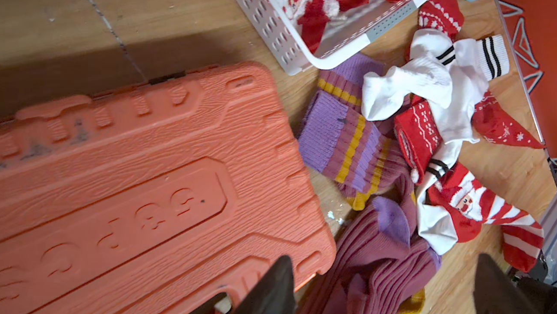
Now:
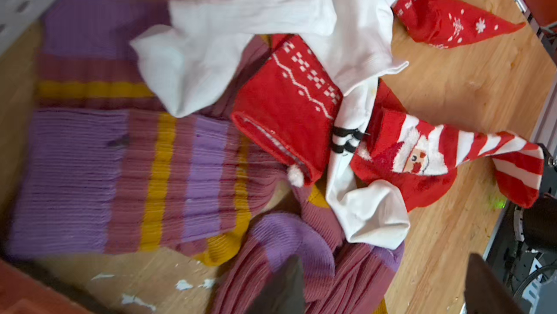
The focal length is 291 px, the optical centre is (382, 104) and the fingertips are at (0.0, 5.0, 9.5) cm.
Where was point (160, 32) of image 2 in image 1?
[379, 77]
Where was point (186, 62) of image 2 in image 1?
[380, 95]
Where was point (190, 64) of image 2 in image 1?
[382, 97]
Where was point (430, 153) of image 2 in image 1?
[474, 202]
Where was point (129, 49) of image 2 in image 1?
[360, 79]
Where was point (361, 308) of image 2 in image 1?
[413, 283]
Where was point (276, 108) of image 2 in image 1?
[409, 134]
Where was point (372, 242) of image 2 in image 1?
[431, 242]
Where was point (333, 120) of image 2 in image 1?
[433, 155]
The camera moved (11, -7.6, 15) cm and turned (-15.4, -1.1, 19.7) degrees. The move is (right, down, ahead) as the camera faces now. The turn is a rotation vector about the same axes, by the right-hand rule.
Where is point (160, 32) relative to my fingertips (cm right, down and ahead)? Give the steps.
Same point in image 1: (379, 77)
Lens distortion: small
Without the rotation = (379, 77) rotated by (15.4, 1.1, -19.7) degrees = (361, -2)
Shift in x = 361 - 160 = 201 px
Pixels from centre = 361 - 382 = -21 px
Depth = (focal length * move right - pixels from centre * move ahead) / shift = (291 * 11 - (-21) * 15) / 201 = (3201 - (-315)) / 201 = 3516 / 201 = 17.5 cm
Right of the camera: about -13.4 cm
Down from the camera: about -4.0 cm
From the fingertips = (right, down, depth) - fingertips = (-13.4, -4.0, 17.5) - (0.0, 5.0, 9.5) = (-13.4, -9.0, 8.0) cm
If I closed now, would that point be between the fingertips? no
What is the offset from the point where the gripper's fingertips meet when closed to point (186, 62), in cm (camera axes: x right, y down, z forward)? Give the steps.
Same point in image 1: (380, 95)
Lens distortion: small
Without the rotation = (380, 95) rotated by (15.4, 1.1, -19.7) degrees = (369, 16)
Shift in x = 369 - 186 = 183 px
Pixels from centre = 369 - 382 = -13 px
Depth = (focal length * move right - pixels from centre * move ahead) / shift = (291 * 11 - (-13) * 15) / 183 = (3201 - (-195)) / 183 = 3396 / 183 = 18.6 cm
Right of the camera: about -12.6 cm
Down from the camera: about -2.5 cm
From the fingertips = (right, down, depth) - fingertips = (-12.6, -2.5, 18.6) - (0.0, 5.0, 9.5) = (-12.6, -7.5, 9.1) cm
If I closed now, would that point be between the fingertips? no
